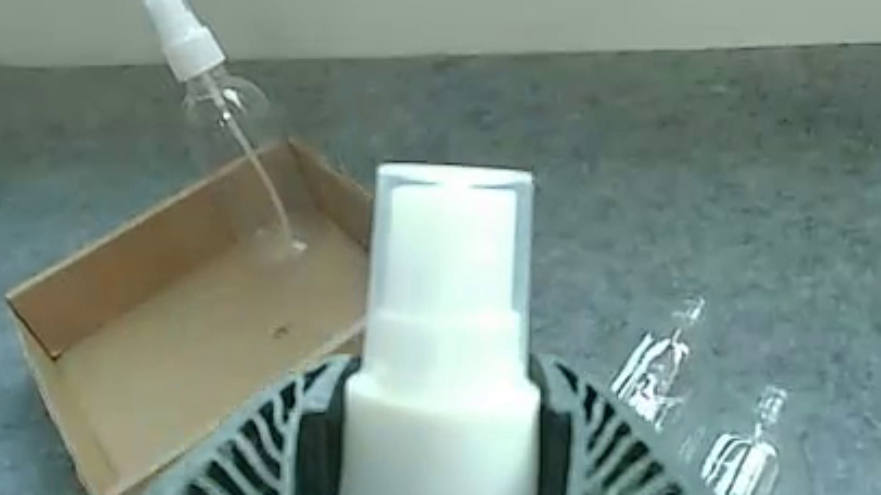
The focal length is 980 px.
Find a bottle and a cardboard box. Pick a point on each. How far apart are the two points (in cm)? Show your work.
Bottle: pixel (228, 111), depth ≈ 43.0 cm
Cardboard box: pixel (150, 333), depth ≈ 46.3 cm
Gap in the image plane ≈ 11.1 cm
Depth gap = 46.3 - 43.0 = 3.3 cm
Straight-line distance = √(gap in the image plane² + depth gap²) = √(11.1² + 3.3²) = 11.6 cm
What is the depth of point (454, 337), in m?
0.118
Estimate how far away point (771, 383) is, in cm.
36.5
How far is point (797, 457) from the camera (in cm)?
33.9
